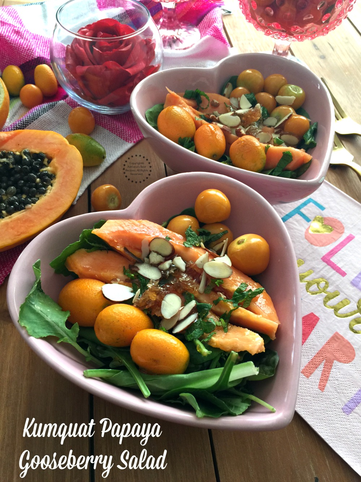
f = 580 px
Please report the distance between the lens and the green leaf at (174, 382).
30.7 centimeters.
If I'm looking through this camera, how far away is the point at (182, 189)?
38.8 centimeters.
what depth is the sliced almond at (117, 292) at
33.6 centimeters.
Camera-wise, the point at (138, 267) or the point at (99, 56), which is closer?
The point at (138, 267).
